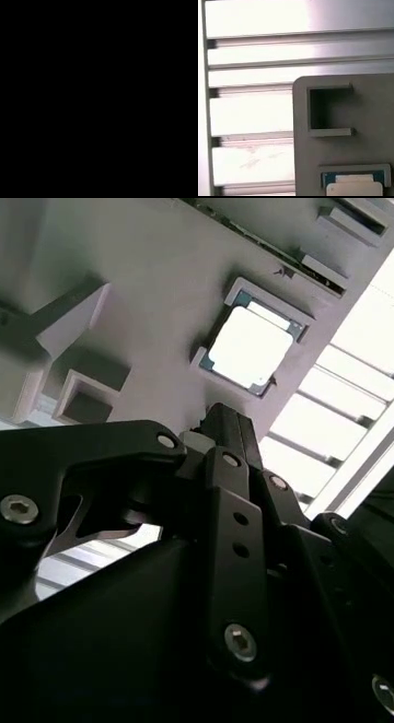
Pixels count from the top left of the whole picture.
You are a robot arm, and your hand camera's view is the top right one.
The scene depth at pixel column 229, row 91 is 33 cm.
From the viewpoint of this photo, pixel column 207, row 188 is 33 cm away.
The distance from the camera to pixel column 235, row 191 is 32 cm.
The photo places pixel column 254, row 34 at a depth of 33 cm.
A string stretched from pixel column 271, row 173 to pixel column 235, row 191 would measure 3 cm.
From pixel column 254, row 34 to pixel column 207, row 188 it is 13 cm.
